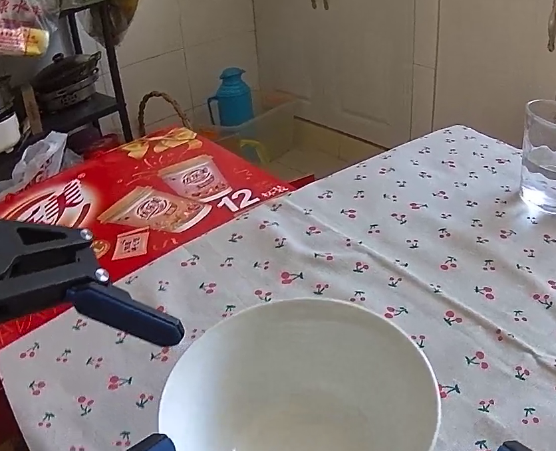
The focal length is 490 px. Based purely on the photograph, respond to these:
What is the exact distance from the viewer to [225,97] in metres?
1.725

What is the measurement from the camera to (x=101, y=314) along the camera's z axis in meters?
0.221

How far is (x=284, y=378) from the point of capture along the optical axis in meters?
0.201

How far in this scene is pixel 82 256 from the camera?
23.4 cm

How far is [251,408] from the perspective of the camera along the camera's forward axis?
0.642 ft

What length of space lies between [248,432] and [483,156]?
0.466 metres

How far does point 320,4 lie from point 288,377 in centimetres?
162.9

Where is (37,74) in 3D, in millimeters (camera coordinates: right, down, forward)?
(-755, -505, 1386)

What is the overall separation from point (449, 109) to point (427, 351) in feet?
3.971

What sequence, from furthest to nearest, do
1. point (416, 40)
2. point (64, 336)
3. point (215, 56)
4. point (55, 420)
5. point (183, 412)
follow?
point (215, 56)
point (416, 40)
point (64, 336)
point (55, 420)
point (183, 412)

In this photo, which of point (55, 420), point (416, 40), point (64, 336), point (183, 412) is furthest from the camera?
point (416, 40)

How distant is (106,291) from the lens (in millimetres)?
223

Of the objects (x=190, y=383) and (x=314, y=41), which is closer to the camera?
(x=190, y=383)

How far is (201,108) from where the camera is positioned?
189.1 centimetres

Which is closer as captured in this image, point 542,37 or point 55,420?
point 55,420

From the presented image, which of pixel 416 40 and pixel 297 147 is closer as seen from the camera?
pixel 416 40

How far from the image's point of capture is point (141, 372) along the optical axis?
31.7 centimetres

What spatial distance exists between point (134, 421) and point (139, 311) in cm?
10.1

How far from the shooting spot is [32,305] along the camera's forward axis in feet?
0.657

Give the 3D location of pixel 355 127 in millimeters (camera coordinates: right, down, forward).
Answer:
(264, -353, 1720)

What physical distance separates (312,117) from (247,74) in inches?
13.61

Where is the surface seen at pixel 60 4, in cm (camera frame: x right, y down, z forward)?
(-56.3, -59.2, 110.1)

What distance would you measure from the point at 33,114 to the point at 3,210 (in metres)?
0.756
